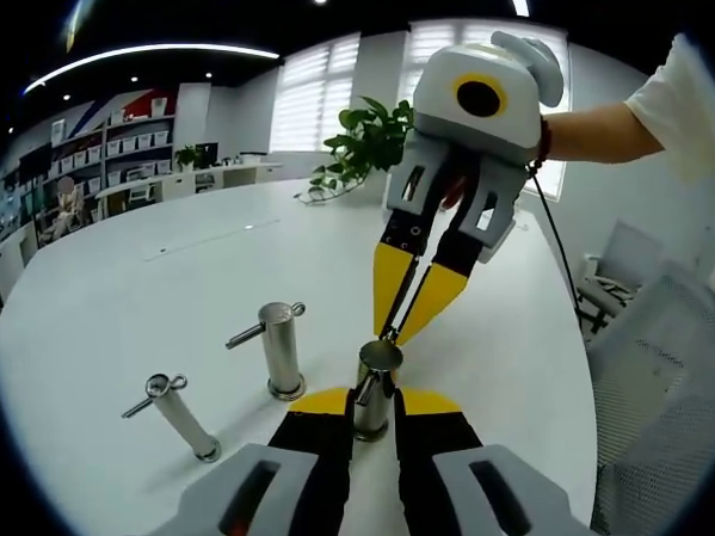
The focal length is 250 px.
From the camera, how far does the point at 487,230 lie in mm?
121

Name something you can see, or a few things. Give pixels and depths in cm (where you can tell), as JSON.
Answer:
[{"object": "tabletop", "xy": [150, 297]}, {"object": "cotter", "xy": [259, 330], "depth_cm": 12.1}]

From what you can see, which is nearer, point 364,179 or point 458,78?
point 458,78

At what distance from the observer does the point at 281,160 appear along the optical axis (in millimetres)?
3696

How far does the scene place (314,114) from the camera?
10.130ft

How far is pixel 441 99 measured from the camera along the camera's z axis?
10.6 cm

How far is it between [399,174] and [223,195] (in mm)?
865

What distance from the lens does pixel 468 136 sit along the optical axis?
12.1 centimetres

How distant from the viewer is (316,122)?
3.100 meters

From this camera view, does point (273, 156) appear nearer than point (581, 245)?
No

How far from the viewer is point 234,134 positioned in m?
4.342

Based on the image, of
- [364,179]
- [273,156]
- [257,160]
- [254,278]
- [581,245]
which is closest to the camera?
[254,278]

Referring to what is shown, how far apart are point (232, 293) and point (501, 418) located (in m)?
0.277

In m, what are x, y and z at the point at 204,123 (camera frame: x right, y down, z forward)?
(-3.081, -2.899, 3.768)

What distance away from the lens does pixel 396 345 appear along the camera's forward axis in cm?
12.2

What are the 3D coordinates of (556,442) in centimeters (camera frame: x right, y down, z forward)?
(14.1, 12.4, 10.4)

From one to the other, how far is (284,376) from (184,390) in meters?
0.081

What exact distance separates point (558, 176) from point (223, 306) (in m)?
2.557
